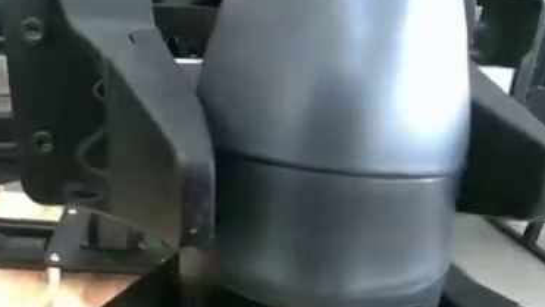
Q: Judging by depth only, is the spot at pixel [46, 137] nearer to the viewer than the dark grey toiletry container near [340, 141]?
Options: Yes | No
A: No
